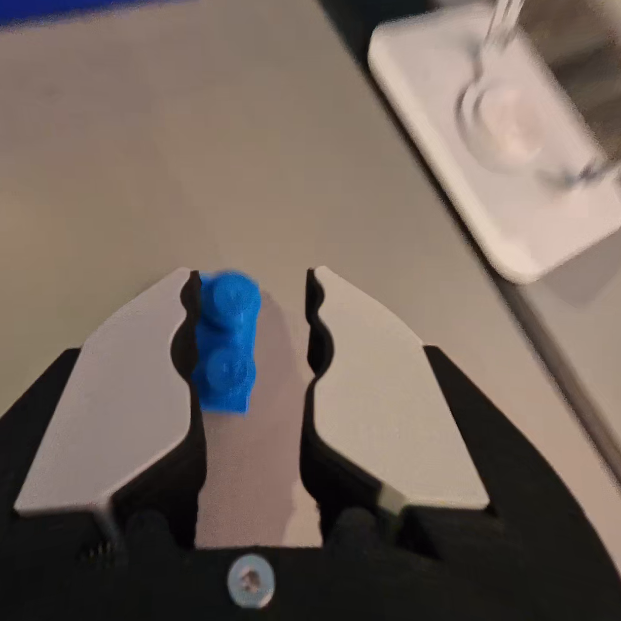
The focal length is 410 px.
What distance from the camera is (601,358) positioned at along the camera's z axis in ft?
1.087

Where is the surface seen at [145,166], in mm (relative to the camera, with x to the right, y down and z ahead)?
(-103, -90, 236)

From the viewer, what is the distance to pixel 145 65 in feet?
0.830

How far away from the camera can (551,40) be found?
1.796 m

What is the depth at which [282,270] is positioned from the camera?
254mm

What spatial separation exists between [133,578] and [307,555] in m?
0.022

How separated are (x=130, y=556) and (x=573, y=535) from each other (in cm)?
6.2

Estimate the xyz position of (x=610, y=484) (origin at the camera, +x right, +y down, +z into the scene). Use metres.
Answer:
(0.191, 0.113, 0.302)

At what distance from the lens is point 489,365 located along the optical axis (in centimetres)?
29.3

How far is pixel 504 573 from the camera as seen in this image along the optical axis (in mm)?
60

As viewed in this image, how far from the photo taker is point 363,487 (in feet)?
0.226

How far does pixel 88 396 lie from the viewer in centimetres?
7.6

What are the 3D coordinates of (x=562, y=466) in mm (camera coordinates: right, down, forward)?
(158, 99, 292)

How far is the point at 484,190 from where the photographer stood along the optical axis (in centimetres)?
32.9
